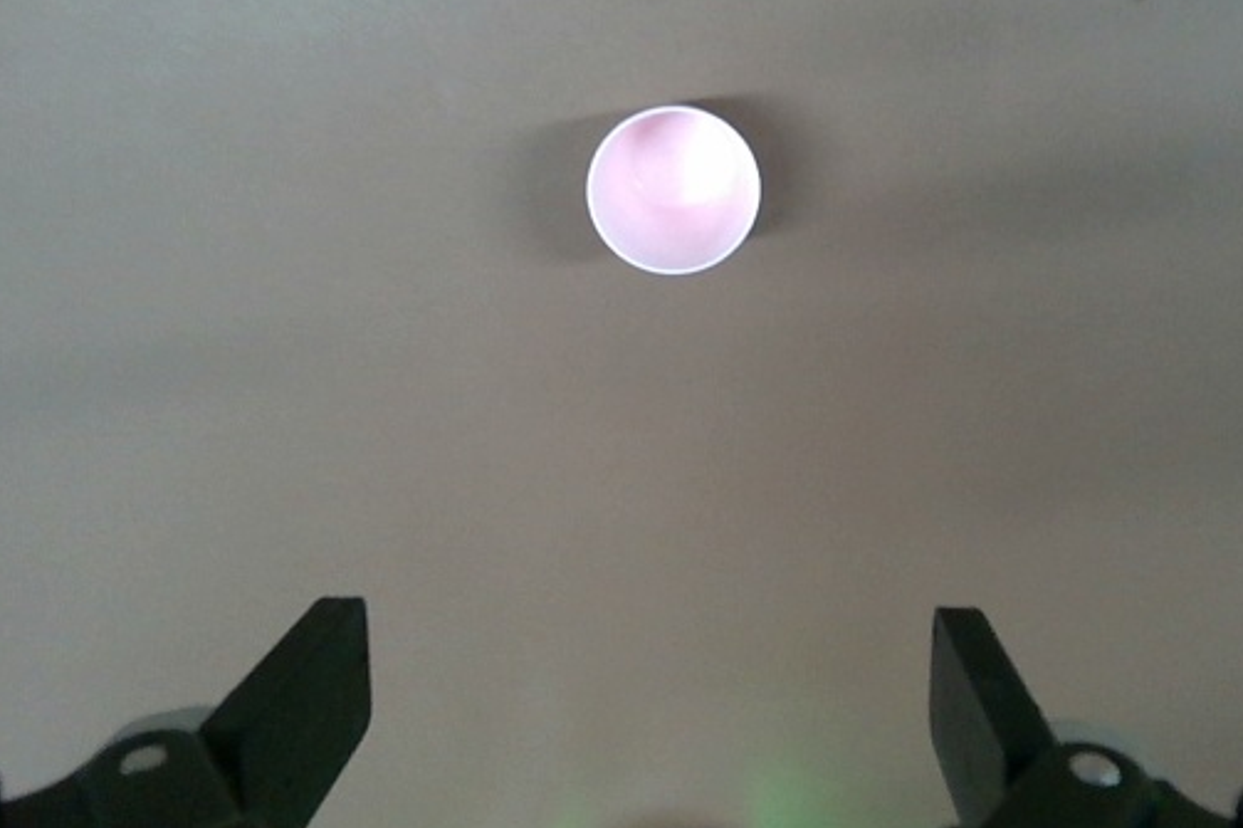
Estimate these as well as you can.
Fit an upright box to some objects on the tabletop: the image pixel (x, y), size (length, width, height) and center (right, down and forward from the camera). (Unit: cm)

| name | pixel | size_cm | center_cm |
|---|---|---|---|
| pink cup | [670, 189] | [8.2, 6.8, 6.2] | [2.6, -11.3, 46.8] |

